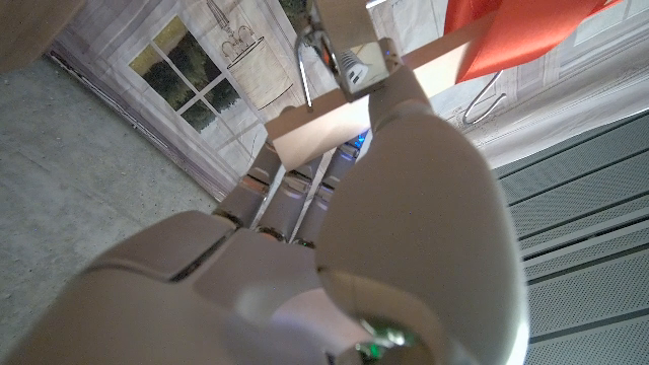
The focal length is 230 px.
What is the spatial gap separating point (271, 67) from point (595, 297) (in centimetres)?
144.9

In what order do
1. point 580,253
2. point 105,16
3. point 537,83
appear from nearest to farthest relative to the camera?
point 105,16 → point 537,83 → point 580,253

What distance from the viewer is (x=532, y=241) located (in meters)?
1.123

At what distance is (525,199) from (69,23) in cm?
184.1

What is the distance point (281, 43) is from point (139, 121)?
0.422 meters

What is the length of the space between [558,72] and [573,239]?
0.904 meters

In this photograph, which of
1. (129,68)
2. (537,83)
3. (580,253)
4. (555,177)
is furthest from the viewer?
(555,177)

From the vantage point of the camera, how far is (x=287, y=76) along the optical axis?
53.6 cm

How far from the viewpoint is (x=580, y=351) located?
86.1 cm

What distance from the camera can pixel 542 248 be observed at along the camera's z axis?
1.090 meters

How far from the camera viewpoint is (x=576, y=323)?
2.968 ft

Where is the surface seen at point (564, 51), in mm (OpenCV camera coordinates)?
(544, -297, 520)

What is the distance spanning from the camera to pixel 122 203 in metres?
0.544

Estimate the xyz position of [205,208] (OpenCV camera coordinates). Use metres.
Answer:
(-0.417, 0.055, 0.762)

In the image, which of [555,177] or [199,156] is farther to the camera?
[555,177]

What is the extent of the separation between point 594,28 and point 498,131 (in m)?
0.246

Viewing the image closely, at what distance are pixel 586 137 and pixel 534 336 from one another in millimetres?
1043

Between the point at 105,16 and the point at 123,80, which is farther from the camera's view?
the point at 123,80

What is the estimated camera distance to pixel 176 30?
0.477 m

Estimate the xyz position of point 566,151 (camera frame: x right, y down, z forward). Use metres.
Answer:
(1.330, -0.202, 1.260)

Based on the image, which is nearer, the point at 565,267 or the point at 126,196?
the point at 126,196

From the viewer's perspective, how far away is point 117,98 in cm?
54.9

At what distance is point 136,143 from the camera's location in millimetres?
635
